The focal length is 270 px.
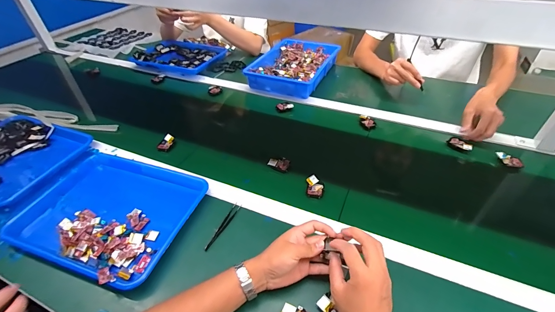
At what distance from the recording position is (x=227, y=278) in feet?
1.34

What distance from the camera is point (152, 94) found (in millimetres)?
1211

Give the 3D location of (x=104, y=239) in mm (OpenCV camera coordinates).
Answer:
(-317, 154, 506)

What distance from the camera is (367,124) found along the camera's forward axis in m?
0.76

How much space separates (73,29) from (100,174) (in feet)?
4.75

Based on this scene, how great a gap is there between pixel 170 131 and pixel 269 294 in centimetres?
112.5

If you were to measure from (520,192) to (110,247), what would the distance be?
38.47 inches

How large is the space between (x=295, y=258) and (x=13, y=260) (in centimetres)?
52.3

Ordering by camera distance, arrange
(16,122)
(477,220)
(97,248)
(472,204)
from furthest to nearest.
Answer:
(472,204), (477,220), (16,122), (97,248)

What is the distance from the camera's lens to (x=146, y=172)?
642 mm

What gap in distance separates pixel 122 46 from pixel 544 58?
108.10 inches

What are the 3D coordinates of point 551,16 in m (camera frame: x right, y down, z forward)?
(0.238, -0.121, 0.236)

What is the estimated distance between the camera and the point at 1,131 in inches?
29.33

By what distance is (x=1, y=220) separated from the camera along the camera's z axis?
22.23 inches

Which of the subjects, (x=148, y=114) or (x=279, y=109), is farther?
(x=148, y=114)

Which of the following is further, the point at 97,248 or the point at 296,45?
the point at 296,45

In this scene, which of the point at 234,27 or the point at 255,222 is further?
the point at 234,27

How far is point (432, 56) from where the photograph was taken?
3.149 ft

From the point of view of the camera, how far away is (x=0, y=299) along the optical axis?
0.38 m

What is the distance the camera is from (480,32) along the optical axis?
0.869ft

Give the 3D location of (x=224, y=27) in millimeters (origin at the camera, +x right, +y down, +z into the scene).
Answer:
(-200, -484, 1044)

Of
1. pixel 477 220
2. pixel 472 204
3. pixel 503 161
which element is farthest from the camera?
pixel 472 204

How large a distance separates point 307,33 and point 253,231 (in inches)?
95.51
